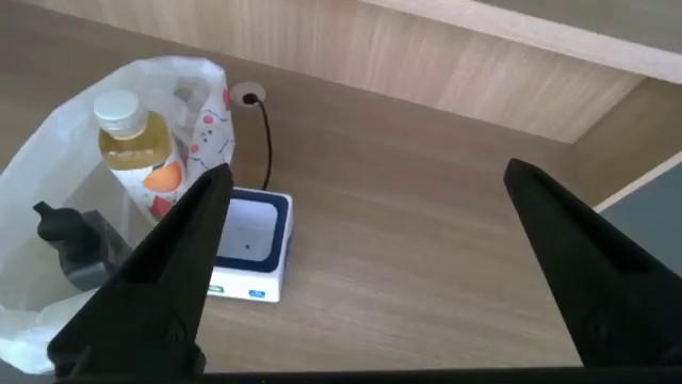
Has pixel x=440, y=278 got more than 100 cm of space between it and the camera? no
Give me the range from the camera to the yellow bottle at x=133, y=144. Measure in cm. 30.6 cm
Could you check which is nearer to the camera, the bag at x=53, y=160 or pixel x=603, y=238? pixel x=603, y=238
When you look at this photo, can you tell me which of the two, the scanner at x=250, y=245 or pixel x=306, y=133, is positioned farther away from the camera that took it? pixel x=306, y=133
